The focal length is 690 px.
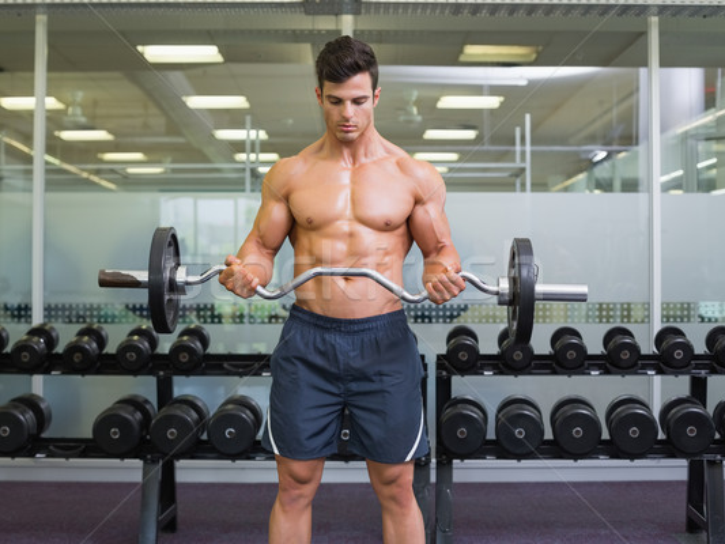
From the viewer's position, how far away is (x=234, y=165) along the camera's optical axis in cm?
359

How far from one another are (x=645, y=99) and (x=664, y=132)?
198mm

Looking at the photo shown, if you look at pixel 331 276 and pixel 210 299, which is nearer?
pixel 331 276

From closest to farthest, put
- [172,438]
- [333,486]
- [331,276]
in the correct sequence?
1. [331,276]
2. [172,438]
3. [333,486]

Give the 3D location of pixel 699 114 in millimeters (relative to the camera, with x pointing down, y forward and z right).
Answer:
(-829, 3644, 1779)

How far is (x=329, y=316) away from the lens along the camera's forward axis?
5.52 feet

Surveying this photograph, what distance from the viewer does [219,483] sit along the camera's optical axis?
342 centimetres

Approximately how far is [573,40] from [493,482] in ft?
7.69

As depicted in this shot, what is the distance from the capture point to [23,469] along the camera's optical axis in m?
3.44

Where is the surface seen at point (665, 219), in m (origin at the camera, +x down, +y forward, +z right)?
(-0.27, 3.59, 1.58)

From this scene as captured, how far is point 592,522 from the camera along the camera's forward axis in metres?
2.84

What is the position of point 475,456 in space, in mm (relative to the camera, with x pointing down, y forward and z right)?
(684, 2553, 419)

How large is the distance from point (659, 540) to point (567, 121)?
2.07m

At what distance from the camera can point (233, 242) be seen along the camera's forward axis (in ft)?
11.7

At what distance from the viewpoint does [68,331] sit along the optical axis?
3.53 meters

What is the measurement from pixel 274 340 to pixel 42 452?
1.30 m

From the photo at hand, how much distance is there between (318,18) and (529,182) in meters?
1.38

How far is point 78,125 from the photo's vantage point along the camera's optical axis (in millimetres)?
3557

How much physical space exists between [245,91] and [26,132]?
1.15 m

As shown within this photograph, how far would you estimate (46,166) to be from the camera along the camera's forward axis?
352 centimetres

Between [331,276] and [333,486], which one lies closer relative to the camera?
[331,276]

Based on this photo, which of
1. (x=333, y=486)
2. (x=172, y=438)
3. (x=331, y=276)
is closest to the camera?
(x=331, y=276)
